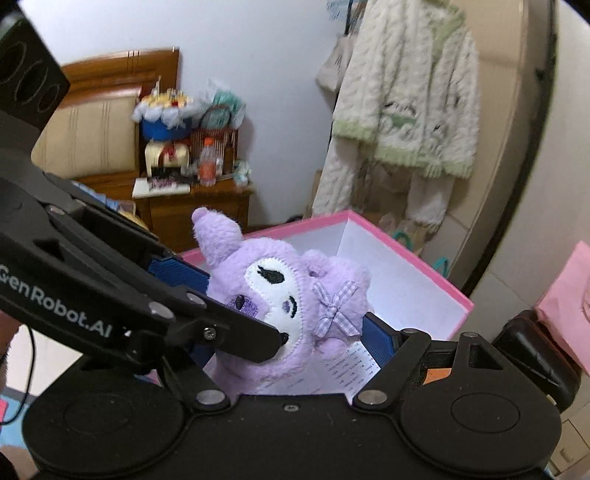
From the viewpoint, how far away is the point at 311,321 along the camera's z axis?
131 mm

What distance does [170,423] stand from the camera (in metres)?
0.046

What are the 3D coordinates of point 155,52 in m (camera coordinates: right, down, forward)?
(-0.560, -0.846, 0.808)

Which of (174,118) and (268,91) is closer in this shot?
(174,118)

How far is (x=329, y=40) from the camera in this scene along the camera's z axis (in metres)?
1.016

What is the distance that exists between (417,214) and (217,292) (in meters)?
1.099

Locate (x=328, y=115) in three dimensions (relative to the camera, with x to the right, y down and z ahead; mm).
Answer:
(199, -731, 1286)

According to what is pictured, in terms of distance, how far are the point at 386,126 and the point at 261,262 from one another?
763 millimetres

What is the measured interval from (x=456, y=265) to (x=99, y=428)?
1.251 m

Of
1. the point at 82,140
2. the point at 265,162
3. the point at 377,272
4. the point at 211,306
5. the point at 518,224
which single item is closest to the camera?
the point at 211,306

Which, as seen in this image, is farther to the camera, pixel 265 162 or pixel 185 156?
pixel 265 162

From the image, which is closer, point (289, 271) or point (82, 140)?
point (289, 271)

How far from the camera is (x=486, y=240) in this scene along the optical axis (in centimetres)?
98.8

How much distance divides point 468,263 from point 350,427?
1277mm

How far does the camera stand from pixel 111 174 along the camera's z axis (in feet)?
3.052

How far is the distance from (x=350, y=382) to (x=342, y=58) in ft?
3.940

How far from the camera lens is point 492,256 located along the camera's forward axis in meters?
0.783

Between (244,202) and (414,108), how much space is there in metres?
0.693

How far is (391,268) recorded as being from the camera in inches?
12.85

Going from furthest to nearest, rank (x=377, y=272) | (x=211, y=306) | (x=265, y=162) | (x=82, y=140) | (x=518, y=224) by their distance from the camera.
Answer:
(x=265, y=162)
(x=82, y=140)
(x=518, y=224)
(x=377, y=272)
(x=211, y=306)

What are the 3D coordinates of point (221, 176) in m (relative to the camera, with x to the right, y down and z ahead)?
(-0.271, -0.313, 1.022)

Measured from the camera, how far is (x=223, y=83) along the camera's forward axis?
1023 mm

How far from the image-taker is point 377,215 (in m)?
1.138
